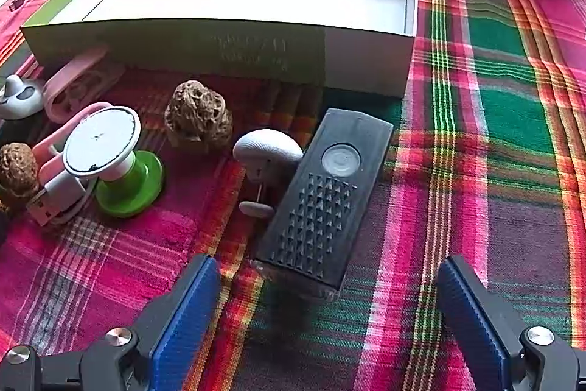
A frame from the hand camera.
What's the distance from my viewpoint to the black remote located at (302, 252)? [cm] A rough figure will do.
The camera is 10 cm from the black remote located at (302, 252).

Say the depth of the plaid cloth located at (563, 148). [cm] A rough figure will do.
Somewhere near 15 cm.

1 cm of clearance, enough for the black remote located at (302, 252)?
no

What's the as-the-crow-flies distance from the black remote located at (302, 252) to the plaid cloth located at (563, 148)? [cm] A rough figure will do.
My estimate is 13 cm.

